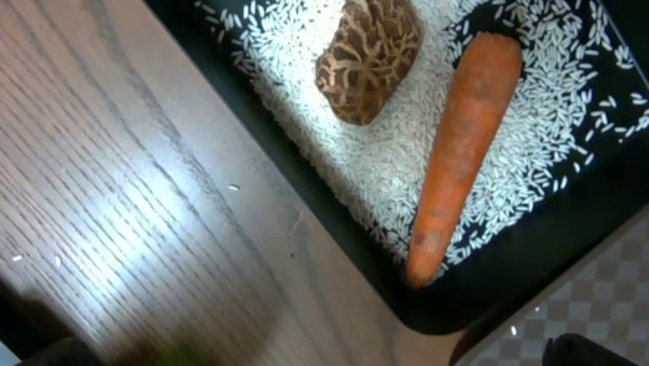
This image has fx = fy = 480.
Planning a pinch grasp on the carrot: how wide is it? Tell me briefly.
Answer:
The carrot has a width of 24 mm.
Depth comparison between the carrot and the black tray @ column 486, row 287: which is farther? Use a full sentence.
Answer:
Checking the carrot against the black tray @ column 486, row 287, the farther from the camera turns out to be the black tray.
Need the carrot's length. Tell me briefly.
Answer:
The longest side of the carrot is approximately 136 mm.
